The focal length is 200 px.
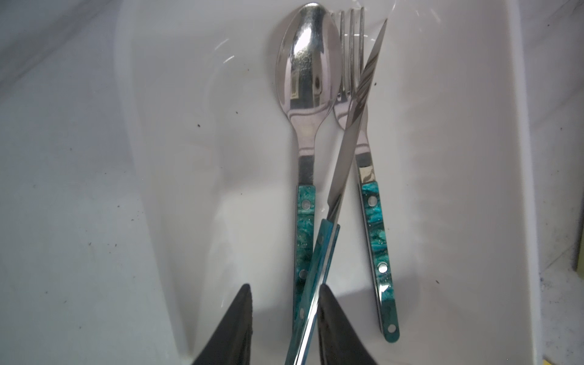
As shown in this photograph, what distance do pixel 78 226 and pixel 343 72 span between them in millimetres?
208

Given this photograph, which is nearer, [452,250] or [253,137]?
[253,137]

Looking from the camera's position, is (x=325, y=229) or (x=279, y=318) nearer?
(x=325, y=229)

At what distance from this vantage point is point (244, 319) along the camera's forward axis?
7.5cm

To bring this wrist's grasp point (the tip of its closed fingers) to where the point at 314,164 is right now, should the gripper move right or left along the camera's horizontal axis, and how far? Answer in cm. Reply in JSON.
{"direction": "right", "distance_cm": 2.0}

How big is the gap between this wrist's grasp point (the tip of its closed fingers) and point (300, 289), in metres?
0.056

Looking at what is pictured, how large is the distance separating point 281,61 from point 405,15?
0.312 ft

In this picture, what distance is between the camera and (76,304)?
148 mm

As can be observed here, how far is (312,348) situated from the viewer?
0.157 m

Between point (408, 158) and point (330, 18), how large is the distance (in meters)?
0.104

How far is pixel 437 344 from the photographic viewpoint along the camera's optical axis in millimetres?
167

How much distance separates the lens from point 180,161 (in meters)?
0.142

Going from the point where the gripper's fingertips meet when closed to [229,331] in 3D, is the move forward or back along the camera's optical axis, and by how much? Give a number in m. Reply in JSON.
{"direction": "back", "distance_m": 0.027}

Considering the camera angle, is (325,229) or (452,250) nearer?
(325,229)

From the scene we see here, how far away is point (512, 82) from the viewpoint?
154 mm

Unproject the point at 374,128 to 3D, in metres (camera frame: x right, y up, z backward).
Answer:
(0.064, 0.035, -0.148)

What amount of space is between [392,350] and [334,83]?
0.198 meters

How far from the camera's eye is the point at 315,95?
0.450 feet

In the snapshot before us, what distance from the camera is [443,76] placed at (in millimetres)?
150

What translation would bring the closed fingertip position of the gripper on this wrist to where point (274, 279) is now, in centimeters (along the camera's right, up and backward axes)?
(-0.8, -1.8, -5.8)

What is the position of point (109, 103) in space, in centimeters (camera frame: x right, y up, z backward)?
(-11.9, 4.8, -13.8)

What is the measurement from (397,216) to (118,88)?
0.214 meters

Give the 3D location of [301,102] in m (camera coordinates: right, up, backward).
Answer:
(0.010, 0.048, -0.137)

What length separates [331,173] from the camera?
149 mm

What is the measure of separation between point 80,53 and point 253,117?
12.0 cm
